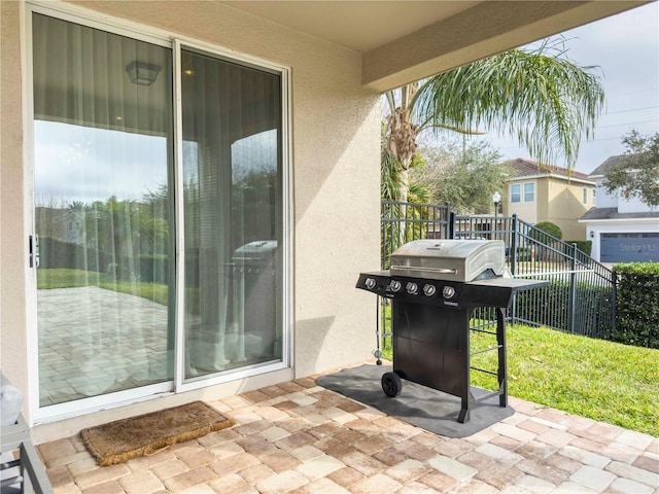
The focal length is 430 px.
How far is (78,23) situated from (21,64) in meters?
0.53

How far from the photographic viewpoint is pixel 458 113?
19.2 feet

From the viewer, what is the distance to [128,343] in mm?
3346

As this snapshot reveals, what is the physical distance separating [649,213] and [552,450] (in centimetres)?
2478

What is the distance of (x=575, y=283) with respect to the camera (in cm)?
814

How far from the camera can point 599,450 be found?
113 inches

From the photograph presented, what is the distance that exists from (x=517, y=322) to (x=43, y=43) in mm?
7354

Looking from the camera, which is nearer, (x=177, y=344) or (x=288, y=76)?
(x=177, y=344)

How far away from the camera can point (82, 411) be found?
3.12m

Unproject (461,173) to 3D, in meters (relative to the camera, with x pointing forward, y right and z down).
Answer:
(19.05, 5.84, -3.25)

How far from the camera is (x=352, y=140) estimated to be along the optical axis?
15.4 feet

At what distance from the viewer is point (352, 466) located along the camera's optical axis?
8.74 ft

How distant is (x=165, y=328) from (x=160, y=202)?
1.02m

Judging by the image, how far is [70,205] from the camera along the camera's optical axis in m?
3.07

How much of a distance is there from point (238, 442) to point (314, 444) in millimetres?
530

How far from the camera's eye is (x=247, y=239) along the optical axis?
394 centimetres

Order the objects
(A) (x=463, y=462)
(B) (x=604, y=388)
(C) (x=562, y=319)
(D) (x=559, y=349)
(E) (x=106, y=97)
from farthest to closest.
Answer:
1. (C) (x=562, y=319)
2. (D) (x=559, y=349)
3. (B) (x=604, y=388)
4. (E) (x=106, y=97)
5. (A) (x=463, y=462)

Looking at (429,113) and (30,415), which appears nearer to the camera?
(30,415)

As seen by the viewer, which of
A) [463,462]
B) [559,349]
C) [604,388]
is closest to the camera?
[463,462]

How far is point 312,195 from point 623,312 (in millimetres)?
7990

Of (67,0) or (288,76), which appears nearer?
(67,0)

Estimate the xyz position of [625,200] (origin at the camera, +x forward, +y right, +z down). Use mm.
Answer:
(21141, 14493, -2294)

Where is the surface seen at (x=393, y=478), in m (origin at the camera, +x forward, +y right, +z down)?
(2.54, 0.38, 1.36)
